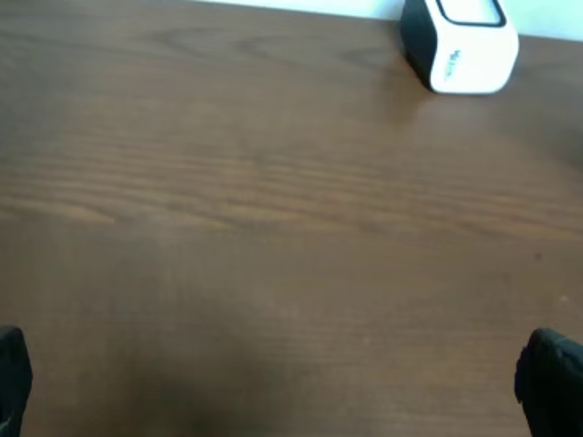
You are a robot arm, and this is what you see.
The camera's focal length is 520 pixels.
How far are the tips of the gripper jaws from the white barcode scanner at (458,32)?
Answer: 43.7 centimetres
